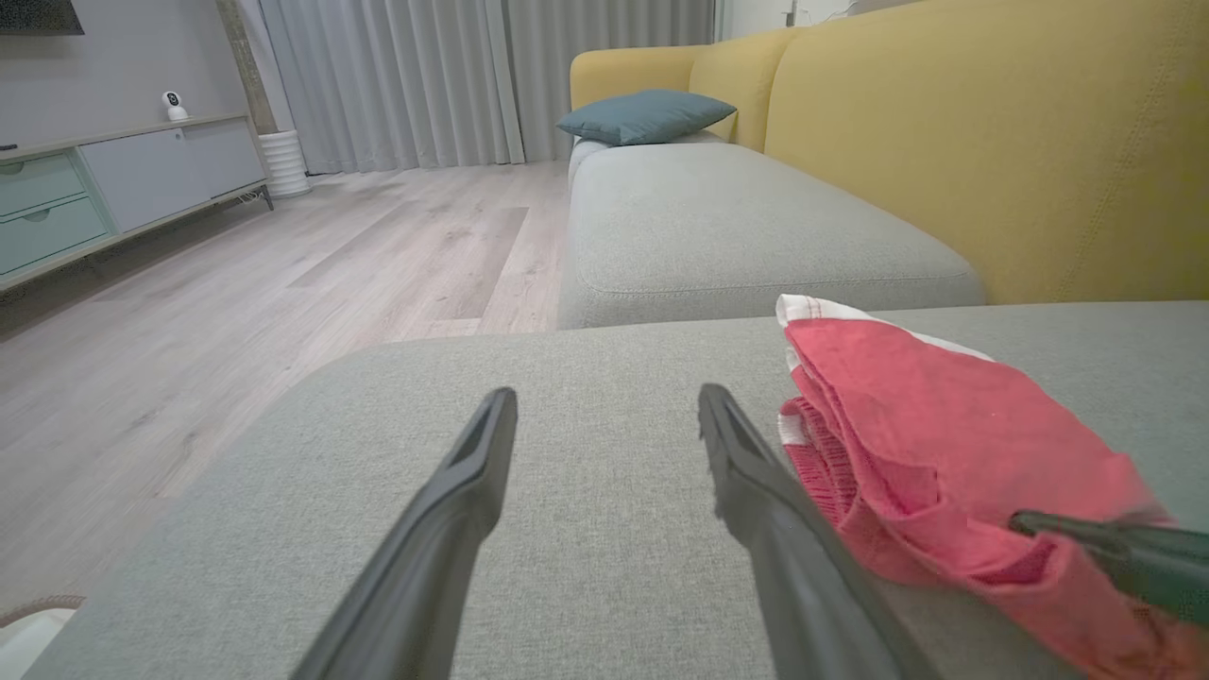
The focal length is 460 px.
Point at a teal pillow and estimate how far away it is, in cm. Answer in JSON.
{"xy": [648, 116], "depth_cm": 151.0}
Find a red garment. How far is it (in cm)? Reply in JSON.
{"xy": [942, 450], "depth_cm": 17.6}
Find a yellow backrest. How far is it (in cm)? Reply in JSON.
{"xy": [1001, 114], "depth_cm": 58.8}
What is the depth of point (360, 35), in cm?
301.9
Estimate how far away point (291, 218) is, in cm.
232.8
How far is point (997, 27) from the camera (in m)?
0.600
